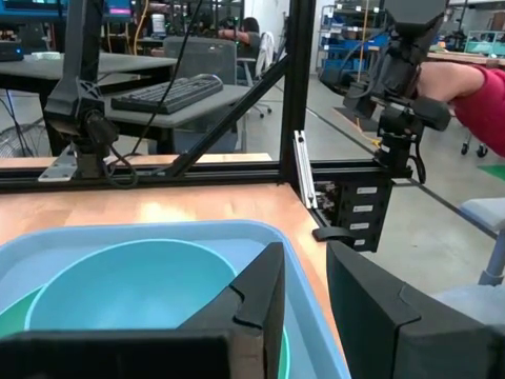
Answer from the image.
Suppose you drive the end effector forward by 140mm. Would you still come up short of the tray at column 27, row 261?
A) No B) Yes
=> B)
